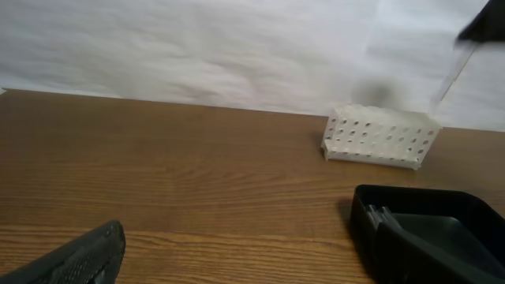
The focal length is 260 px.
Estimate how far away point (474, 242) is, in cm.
33.5
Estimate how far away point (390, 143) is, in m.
0.47
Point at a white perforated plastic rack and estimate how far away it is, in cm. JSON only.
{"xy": [375, 135], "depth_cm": 46.6}
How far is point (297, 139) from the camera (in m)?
0.53
